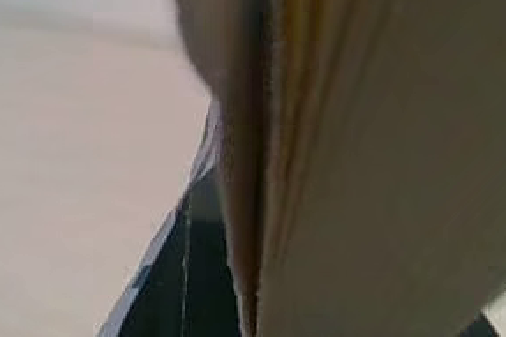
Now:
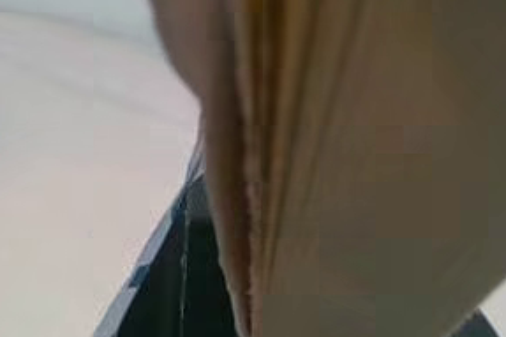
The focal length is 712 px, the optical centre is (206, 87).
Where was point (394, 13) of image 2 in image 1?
moved
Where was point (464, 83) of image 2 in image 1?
moved
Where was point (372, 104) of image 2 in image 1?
moved
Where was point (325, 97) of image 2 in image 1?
moved
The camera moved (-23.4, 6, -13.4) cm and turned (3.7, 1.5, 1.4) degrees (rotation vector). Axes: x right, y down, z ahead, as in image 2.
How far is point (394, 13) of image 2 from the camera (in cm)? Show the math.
Same point in image 1: it moved, so can't triangulate
Estimated depth ~ 5.8 cm
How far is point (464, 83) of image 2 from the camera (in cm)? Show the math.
Same point in image 1: it moved, so can't triangulate
Estimated depth ~ 5.9 cm
